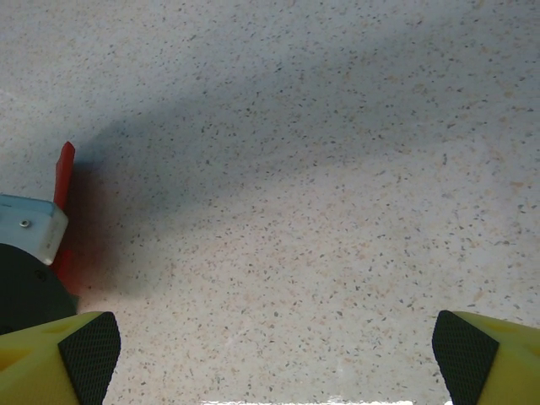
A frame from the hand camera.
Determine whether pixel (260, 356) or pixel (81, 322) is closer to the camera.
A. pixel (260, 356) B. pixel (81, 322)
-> B
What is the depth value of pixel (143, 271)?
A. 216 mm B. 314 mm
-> B
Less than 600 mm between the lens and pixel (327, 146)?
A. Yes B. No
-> A
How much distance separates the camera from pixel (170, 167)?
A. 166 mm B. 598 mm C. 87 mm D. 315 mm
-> D
